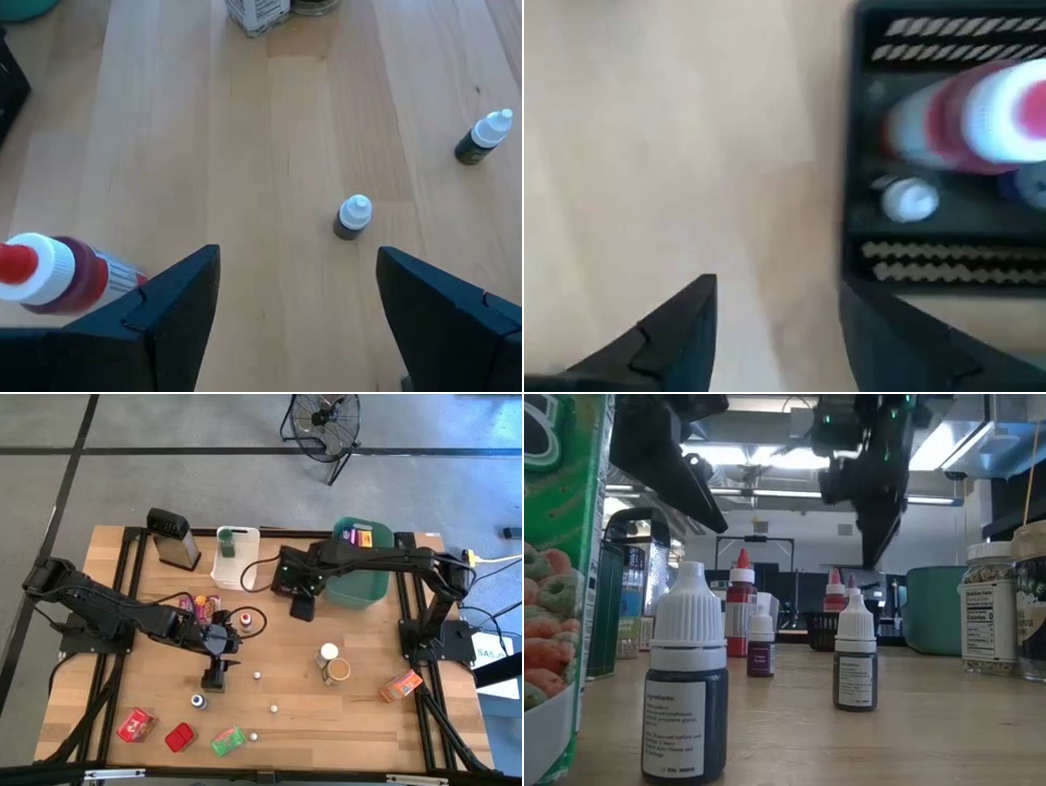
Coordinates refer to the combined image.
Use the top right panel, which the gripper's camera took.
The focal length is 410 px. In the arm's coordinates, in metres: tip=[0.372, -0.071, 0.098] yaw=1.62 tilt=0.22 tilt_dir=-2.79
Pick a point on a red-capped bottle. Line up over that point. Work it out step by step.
Red-capped bottle: pixel (1023, 106)
Where the gripper would land: (778, 228)
Offset right in the image: about 0.063 m
Offset up in the image: about 0.049 m
Image right, in the arm's axes = (cos(yaw), sin(yaw)) = (cos(1.62), sin(1.62)) = (-0.049, 0.999)
Image up, in the arm's axes = (-sin(yaw), cos(yaw)) = (-0.999, -0.049)
Move = offset right * image right + offset up * image up = 0.063 * (-0.049, 0.999) + 0.049 * (-0.999, -0.049) = (-0.052, 0.061) m
New position = tip + move = (0.372, -0.071) + (-0.052, 0.061) = (0.320, -0.010) m
Length of the move = sqrt((-0.052)^2 + 0.061^2) = 0.080 m
Lined up to begin with (within 0.02 m)? 0.080 >= 0.02, so no
